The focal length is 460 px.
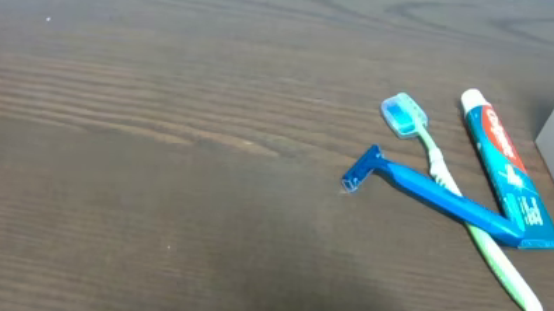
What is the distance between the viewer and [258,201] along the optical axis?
0.289 metres

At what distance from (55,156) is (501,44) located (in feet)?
1.354

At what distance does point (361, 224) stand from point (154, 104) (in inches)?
7.21

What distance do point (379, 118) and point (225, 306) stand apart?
0.632ft

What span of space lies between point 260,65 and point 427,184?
18.8 cm

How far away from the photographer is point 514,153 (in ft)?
0.995

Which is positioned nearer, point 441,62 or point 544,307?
point 544,307

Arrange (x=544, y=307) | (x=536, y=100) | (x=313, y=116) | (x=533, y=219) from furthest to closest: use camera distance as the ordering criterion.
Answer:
(x=536, y=100), (x=313, y=116), (x=533, y=219), (x=544, y=307)

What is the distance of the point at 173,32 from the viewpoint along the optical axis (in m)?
0.434

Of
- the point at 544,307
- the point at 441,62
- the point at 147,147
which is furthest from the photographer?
the point at 441,62

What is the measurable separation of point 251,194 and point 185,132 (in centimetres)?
7.6

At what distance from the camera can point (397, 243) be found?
0.877 feet

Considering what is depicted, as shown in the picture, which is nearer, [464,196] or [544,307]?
[544,307]

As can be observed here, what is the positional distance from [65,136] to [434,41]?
13.30 inches

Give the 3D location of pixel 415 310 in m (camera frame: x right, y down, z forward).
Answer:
(0.075, 0.084, 0.234)

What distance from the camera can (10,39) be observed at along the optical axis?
0.416 m

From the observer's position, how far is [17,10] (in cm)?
45.2

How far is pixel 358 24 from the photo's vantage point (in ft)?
1.518

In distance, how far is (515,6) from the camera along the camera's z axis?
0.515m

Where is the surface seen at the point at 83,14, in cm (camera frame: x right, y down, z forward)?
(-17.9, -13.0, 45.2)

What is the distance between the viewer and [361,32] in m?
0.451

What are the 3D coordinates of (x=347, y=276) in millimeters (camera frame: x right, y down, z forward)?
(40, 68, 249)

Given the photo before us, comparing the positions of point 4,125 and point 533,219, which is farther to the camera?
point 4,125
